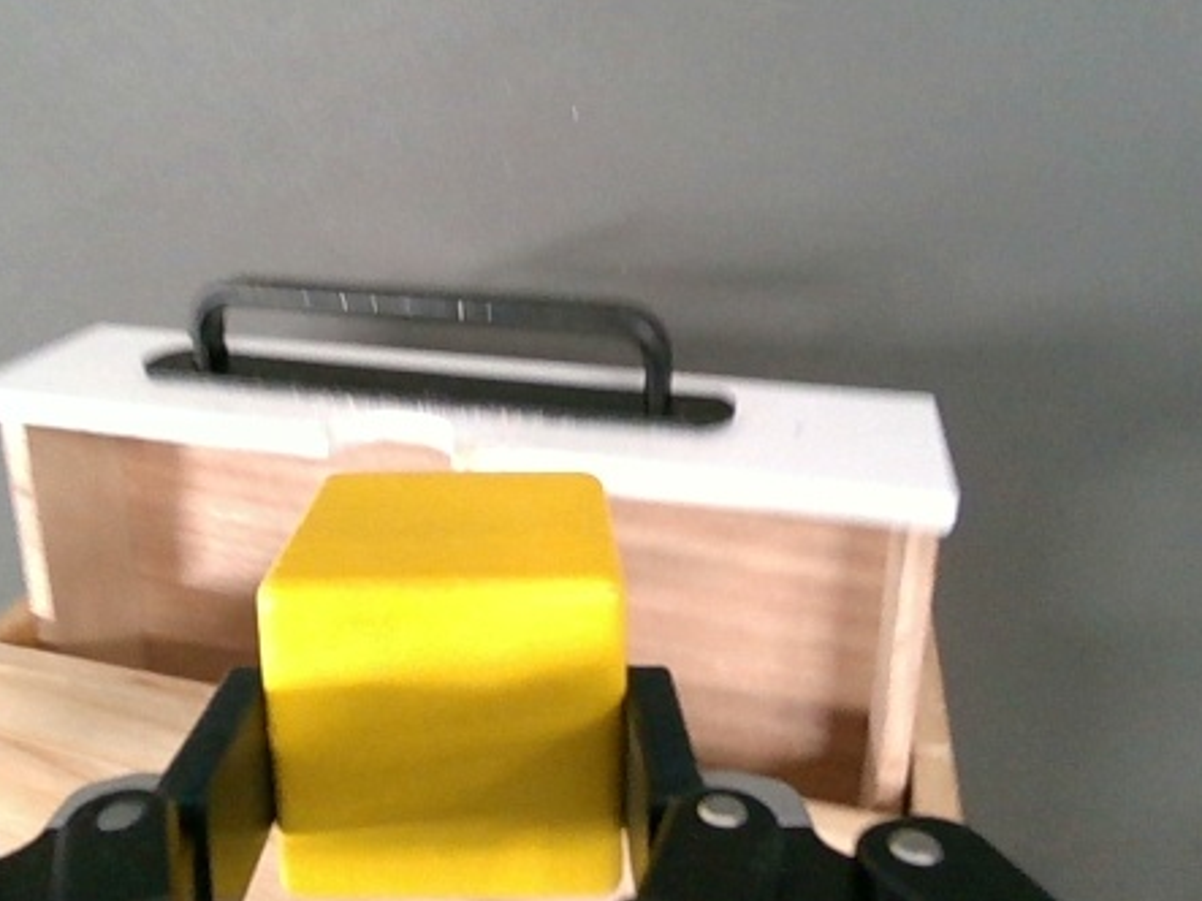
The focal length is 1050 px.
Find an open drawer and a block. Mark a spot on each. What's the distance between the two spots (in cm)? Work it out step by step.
Open drawer: pixel (761, 620), depth ≈ 36.6 cm
Block: pixel (443, 679), depth ≈ 14.3 cm
Offset in the image plane ≈ 11.0 cm
Depth offset = 36.6 − 14.3 = 22.3 cm
Total distance = √(offset in the image plane² + depth offset²) = √(11.0² + 22.3²) = 24.9 cm
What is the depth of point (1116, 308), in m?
0.416
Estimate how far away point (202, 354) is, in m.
0.350
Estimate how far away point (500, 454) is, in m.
0.302
